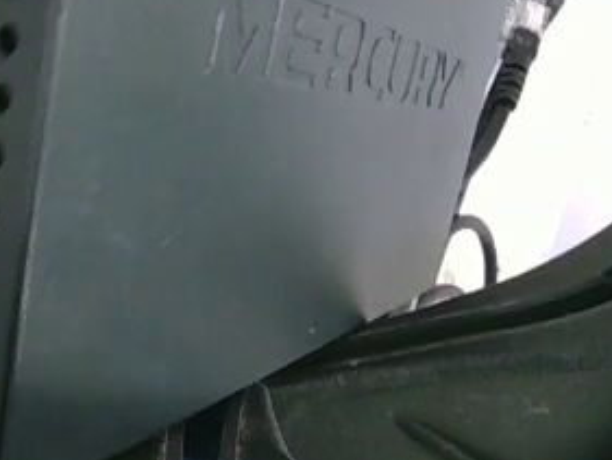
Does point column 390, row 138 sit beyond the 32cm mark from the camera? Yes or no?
No
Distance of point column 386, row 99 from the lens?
14.4cm
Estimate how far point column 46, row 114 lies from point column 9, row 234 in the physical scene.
1.1cm
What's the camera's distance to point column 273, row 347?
13.1cm
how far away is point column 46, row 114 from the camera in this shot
7.0cm
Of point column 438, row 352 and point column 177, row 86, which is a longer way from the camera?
Point column 438, row 352
